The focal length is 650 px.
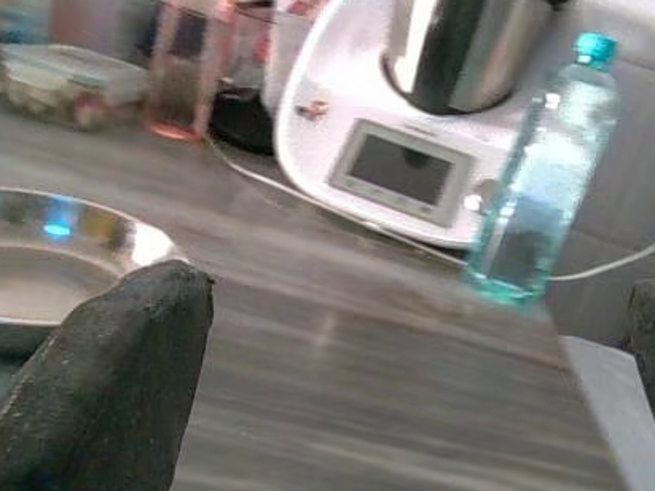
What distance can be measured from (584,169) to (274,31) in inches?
17.63

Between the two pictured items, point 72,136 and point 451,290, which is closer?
point 451,290

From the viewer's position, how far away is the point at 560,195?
1.733ft

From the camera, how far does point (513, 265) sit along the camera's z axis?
0.554 metres

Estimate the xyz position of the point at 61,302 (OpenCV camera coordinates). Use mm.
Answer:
(-137, 29, 335)

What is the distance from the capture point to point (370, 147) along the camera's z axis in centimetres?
64.3

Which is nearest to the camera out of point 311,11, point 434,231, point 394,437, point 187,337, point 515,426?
point 187,337

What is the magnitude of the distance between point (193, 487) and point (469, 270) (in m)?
0.385

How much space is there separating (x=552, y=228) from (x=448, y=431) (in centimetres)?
26.4

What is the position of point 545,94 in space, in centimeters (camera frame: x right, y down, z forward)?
(17.9, -12.4, 51.9)

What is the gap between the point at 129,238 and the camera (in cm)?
38.1

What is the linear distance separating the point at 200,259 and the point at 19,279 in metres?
0.130

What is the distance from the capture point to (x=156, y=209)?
522mm

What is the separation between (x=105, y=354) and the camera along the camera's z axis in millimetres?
71

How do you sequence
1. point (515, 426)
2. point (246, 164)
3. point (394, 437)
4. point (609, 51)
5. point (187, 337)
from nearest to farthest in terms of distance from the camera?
point (187, 337) → point (394, 437) → point (515, 426) → point (609, 51) → point (246, 164)

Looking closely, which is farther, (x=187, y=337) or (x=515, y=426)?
(x=515, y=426)

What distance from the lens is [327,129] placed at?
2.135 feet

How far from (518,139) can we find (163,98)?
16.79 inches

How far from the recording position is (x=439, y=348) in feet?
1.414

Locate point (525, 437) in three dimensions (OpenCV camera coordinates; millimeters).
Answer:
(110, 107, 354)

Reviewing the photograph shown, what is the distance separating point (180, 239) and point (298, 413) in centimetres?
20.4

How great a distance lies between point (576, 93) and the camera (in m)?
0.506

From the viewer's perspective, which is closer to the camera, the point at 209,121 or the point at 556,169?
the point at 556,169
